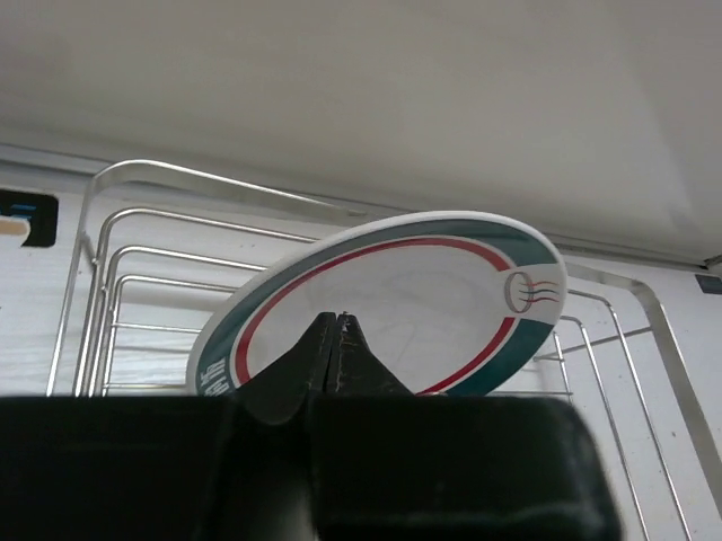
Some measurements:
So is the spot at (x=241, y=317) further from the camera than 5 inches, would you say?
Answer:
Yep
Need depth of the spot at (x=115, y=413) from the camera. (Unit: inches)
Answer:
Approximately 1.3 inches
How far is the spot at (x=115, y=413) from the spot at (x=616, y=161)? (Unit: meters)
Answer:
Approximately 0.479 meters
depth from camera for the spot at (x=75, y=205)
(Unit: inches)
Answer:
Approximately 10.4 inches
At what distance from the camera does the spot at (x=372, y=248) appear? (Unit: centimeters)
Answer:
Approximately 18.0 centimeters
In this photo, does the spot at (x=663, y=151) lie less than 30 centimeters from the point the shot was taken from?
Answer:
Nope
